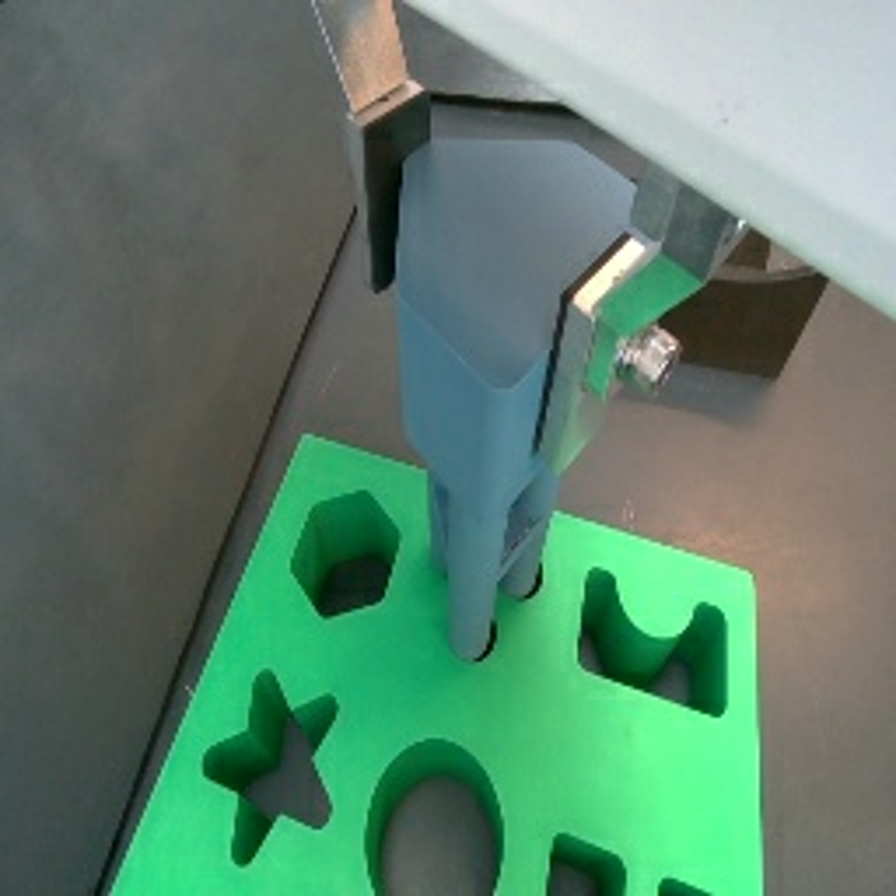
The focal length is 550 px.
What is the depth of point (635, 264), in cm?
11.8
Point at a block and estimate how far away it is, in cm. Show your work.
Pixel: (607, 733)
Edges: (208, 666), (754, 666)
Span in the image = 754 - 208 = 546 px
True span ≈ 23.6 cm
Depth = focal length * true span / span in the image = 550 * 23.6 / 546 = 23.8 cm
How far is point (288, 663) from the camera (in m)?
0.240
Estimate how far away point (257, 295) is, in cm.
36.8
